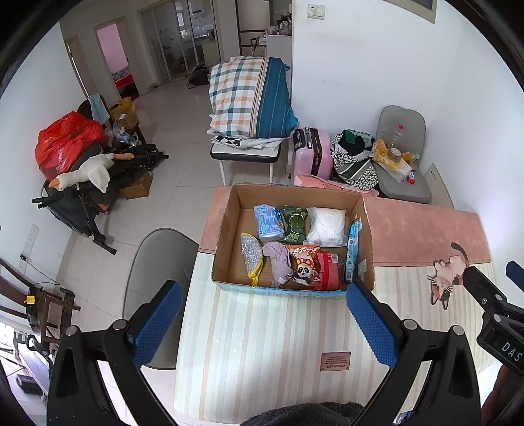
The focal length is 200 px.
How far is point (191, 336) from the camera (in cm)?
41.6
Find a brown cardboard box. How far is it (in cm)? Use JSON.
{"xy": [137, 190], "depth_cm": 153.9}
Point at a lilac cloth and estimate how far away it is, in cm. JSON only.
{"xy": [277, 252], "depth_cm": 46.5}
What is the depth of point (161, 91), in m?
3.032
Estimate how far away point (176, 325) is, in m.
0.464
